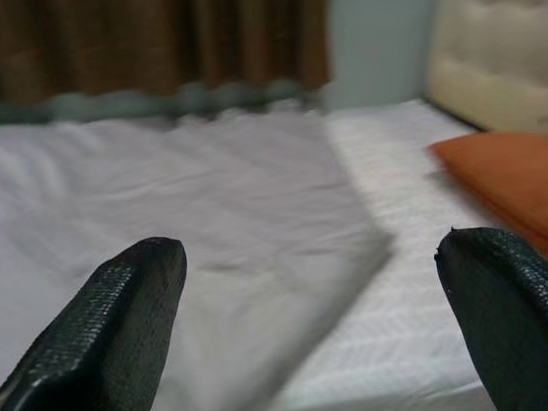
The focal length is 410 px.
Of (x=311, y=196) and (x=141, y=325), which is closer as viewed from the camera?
(x=141, y=325)

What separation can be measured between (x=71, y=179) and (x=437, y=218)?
754 mm

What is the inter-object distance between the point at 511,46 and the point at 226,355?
0.91 meters

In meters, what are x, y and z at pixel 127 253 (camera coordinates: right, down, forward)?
(-0.030, 0.010, 0.084)

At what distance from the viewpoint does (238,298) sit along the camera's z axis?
19.86 inches

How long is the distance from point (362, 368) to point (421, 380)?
0.232ft

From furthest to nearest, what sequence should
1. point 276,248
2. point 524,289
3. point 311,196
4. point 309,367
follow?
point 311,196, point 276,248, point 309,367, point 524,289

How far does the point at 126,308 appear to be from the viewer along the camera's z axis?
68mm

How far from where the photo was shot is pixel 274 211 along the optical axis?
760 millimetres

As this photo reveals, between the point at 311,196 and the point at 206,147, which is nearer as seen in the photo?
the point at 311,196

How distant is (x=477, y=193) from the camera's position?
2.347ft

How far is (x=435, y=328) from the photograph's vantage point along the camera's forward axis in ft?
1.66

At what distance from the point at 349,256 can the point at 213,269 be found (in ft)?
0.62

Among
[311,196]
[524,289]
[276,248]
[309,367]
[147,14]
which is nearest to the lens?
[524,289]

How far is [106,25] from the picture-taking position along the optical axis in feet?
3.52

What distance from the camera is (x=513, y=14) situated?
0.89m

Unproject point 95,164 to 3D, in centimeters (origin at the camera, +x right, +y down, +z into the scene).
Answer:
(-41.0, -9.3, 94.4)

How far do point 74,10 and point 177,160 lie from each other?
0.48m

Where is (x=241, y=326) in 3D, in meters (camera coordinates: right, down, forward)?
(-0.038, 0.140, 0.466)

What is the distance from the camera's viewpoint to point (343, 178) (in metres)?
0.84

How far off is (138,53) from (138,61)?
0.03m

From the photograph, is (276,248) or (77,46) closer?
(276,248)

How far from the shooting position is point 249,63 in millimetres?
1094
